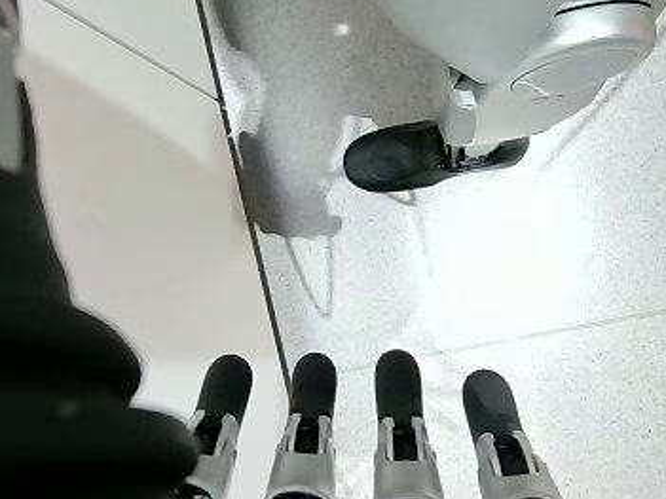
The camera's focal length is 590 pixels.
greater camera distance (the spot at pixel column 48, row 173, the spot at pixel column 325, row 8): spot at pixel column 325, row 8
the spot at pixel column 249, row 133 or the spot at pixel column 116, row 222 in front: spot at pixel column 116, row 222
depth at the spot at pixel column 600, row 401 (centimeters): 60.7
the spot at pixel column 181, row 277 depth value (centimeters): 40.3
